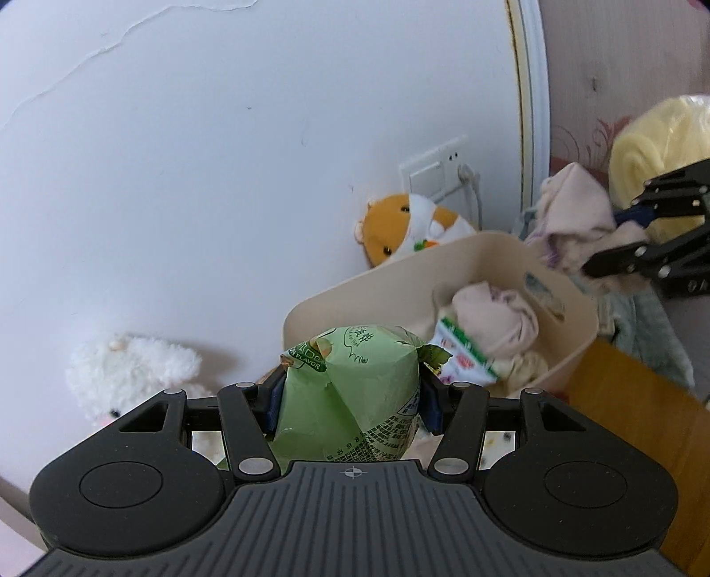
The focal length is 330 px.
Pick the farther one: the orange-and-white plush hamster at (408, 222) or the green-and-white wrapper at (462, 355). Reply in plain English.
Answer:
Ranking the orange-and-white plush hamster at (408, 222) and the green-and-white wrapper at (462, 355) by depth, the farther comes out as the orange-and-white plush hamster.
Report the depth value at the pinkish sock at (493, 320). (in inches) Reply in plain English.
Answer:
The camera is separated from the pinkish sock at (493, 320) by 12.9in.
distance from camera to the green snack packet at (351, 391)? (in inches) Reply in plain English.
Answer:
Measured from the camera, the green snack packet at (351, 391) is 4.3in away.
